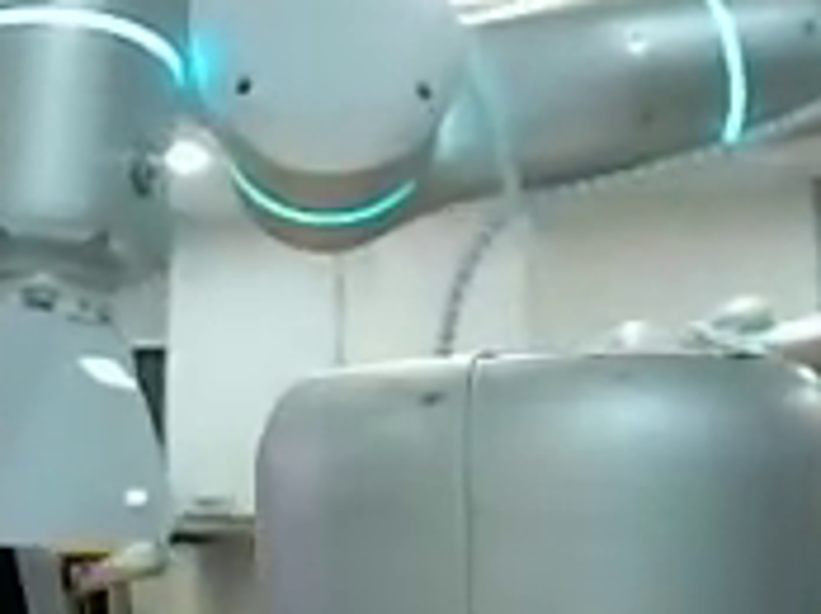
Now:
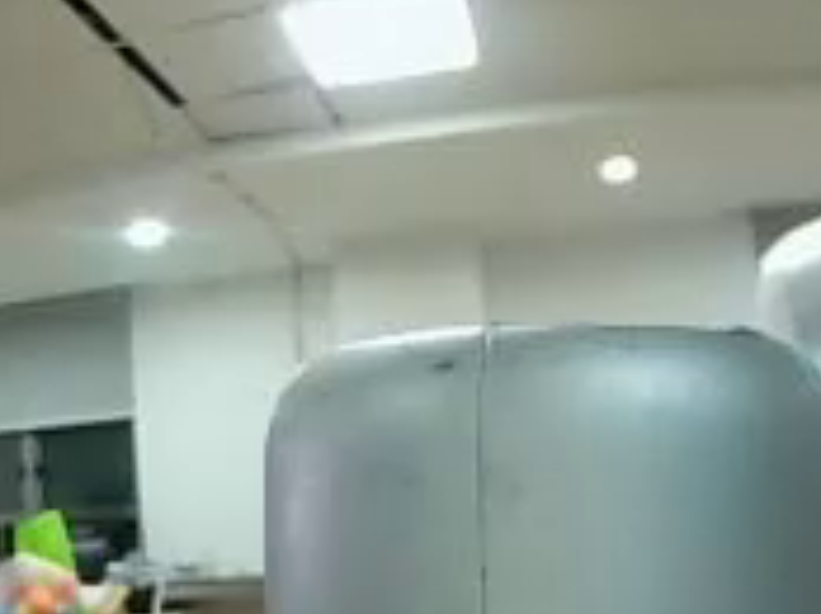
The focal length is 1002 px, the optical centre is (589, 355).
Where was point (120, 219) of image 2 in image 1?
[158, 142]
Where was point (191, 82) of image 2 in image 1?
hidden
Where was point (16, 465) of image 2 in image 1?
hidden
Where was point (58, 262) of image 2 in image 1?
hidden
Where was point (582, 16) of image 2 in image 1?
out of view
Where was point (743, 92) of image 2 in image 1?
hidden
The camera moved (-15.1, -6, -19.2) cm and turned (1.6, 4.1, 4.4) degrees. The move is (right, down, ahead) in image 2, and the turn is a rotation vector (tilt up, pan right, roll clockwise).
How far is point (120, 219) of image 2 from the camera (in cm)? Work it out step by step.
In image 1: (158, 142)
Lens distortion: too large to triangulate
Estimated depth: about 427.2 cm
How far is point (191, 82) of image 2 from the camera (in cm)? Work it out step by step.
In image 1: hidden, so can't triangulate
Estimated depth: about 334.5 cm
